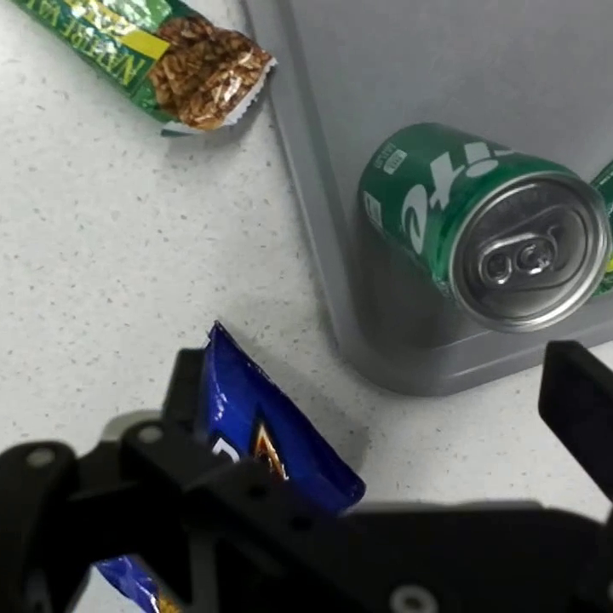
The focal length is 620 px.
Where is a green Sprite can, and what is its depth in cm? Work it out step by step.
Location: (493, 215)
Opposite edges: (434, 283), (538, 157)
Size in the image = sqrt((538 - 434)**2 + (283 - 157)**2) = 163 px
True size ~ 5.0 cm
Distance from the camera = focal length * true size / size in the image = 620 * 5.0 / 163 = 19.0 cm
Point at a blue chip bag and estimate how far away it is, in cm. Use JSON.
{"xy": [250, 422], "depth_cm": 28.7}
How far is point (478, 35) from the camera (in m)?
0.272
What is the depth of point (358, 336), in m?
0.301
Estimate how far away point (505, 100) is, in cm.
28.4
